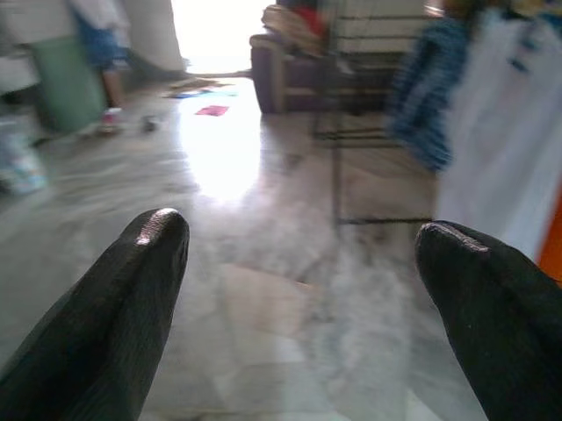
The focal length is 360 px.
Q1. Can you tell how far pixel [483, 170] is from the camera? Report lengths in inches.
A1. I'd say 31.2 inches.

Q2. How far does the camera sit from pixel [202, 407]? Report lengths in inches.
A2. 32.5 inches from the camera.

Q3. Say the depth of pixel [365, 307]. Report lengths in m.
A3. Estimated at 1.040 meters.

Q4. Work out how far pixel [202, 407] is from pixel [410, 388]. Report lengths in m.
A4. Best guess: 0.492 meters.

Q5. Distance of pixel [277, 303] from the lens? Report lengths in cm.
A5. It's roughly 106.2 centimeters from the lens.

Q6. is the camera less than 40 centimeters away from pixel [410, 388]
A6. No

